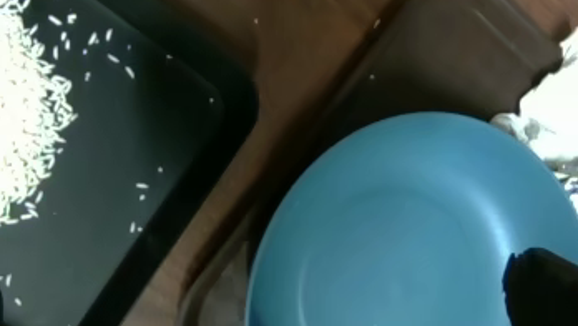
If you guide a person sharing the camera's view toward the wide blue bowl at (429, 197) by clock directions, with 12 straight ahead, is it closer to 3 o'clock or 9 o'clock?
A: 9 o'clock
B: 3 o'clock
B

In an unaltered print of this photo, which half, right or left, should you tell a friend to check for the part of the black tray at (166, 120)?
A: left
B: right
A

